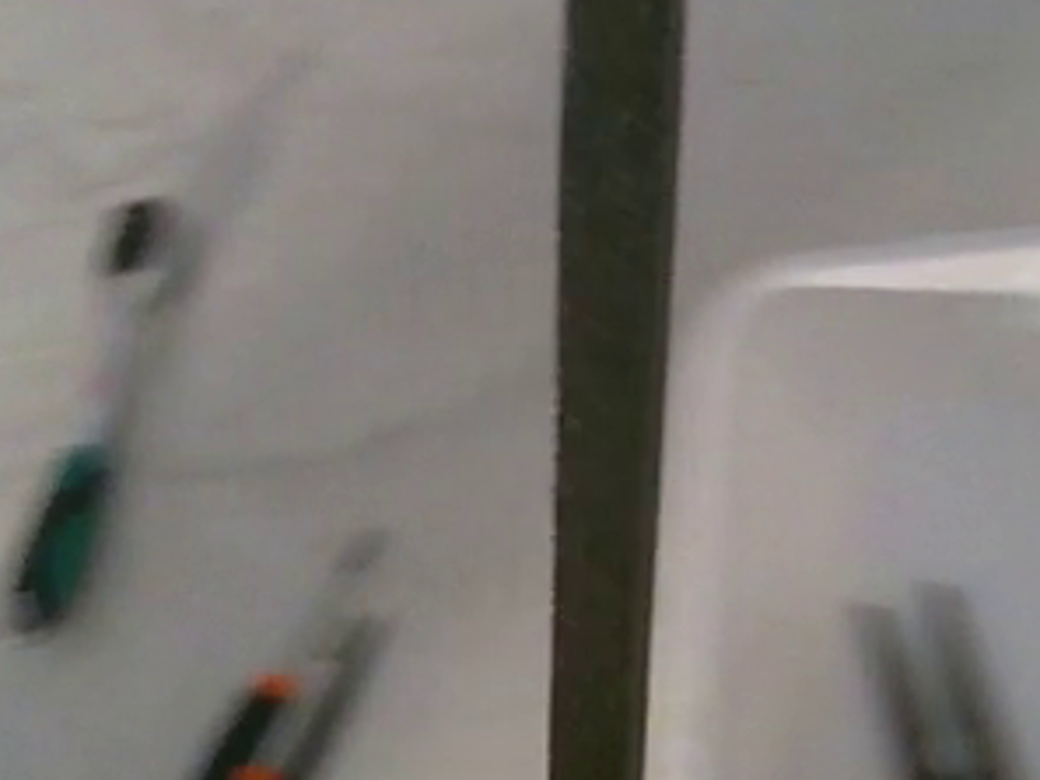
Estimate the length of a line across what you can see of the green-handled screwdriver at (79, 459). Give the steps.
True size ≈ 15.0 cm
Edge pixels: (23, 630), (166, 202)
Size in the image = √((166 - 23)² + (630 - 202)²) = 451 px
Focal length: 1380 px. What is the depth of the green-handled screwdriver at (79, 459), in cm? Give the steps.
Distance = focal length × true size / size in the image = 1380 × 15.0 / 451 = 45.9 cm
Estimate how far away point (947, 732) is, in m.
0.301
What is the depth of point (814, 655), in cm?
32.2
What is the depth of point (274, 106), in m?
0.465
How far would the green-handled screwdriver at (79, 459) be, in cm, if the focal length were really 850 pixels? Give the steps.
Distance = focal length × true size / size in the image = 850 × 15.0 / 451 = 28.3 cm
